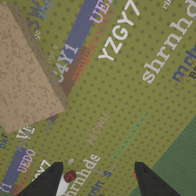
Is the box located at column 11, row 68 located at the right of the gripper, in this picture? No.
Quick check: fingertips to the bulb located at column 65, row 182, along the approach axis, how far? 62 millimetres.
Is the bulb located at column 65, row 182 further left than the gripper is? Yes.
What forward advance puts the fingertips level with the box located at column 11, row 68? 51 millimetres.
